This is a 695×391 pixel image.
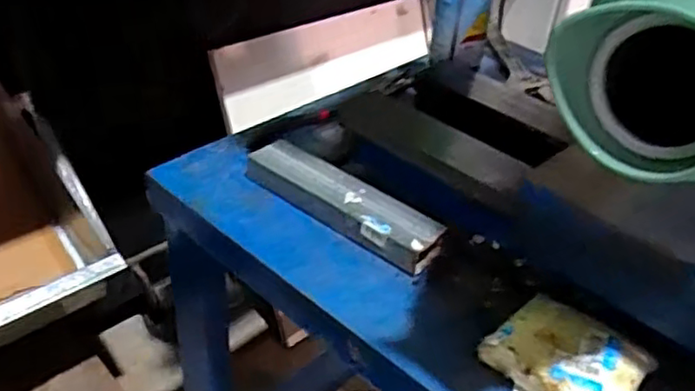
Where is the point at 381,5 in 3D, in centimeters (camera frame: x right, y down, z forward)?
(7.4, -40.8, 141.4)

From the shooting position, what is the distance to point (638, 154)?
0.286 metres

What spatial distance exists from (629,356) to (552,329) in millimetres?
55

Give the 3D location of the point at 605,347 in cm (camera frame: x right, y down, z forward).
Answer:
(18.6, 11.0, 46.9)

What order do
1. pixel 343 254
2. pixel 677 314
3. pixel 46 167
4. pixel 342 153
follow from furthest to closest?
pixel 46 167, pixel 342 153, pixel 343 254, pixel 677 314

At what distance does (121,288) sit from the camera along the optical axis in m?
1.326

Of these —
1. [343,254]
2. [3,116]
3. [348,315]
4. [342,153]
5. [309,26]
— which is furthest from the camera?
[309,26]

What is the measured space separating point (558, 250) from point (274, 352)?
0.930 m

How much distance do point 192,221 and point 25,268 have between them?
1.830 feet

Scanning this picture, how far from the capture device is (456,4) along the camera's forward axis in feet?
2.392

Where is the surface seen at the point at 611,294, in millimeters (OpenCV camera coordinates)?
(193, 73, 477)

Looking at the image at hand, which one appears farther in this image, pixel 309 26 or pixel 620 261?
pixel 309 26

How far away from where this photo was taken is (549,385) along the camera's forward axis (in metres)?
0.443

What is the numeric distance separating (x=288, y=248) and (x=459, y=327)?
0.161 meters

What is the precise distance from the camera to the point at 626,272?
18.04 inches

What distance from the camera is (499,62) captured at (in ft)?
3.198

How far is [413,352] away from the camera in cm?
48.9

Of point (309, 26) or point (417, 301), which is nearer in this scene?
point (417, 301)

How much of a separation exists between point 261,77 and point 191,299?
1.592 feet

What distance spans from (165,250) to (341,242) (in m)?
0.828

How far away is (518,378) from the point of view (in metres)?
0.456

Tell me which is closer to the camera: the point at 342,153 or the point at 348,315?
the point at 348,315

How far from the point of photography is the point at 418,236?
0.557m
